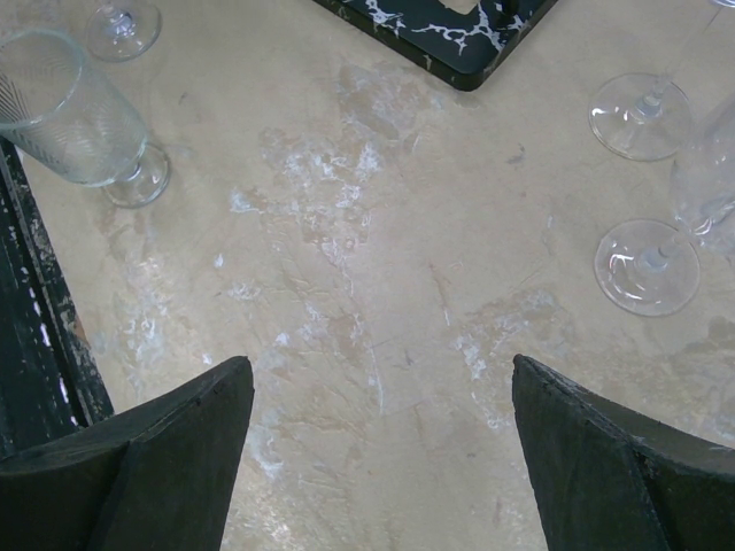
Work out how far the point at (117,404) is from the camera's viewpoint. Give it in inches.
Approximately 13.5 inches.
Work out how far the point at (557,217) is from the camera's viewpoint. Give it in inches.
Approximately 13.6 inches.
Work out how far the point at (691,49) is from the camera's viewpoint. Give it in inches.
Approximately 14.6 inches.
Work out how far the point at (489,85) is from the camera's viewpoint. Give it in inches.
Approximately 15.1 inches.
Work out how far the point at (245,93) is from the camera's viewpoint. Give it in inches.
Approximately 16.1 inches.
Work out how far the point at (17,43) is from the camera's viewpoint. Give it in inches.
Approximately 11.9 inches.
please estimate depth for the point at (128,429)
Give it in inches.
Approximately 3.5 inches.
distance from the point at (691,49) to the point at (128,429) (inches)?
Approximately 17.9 inches.
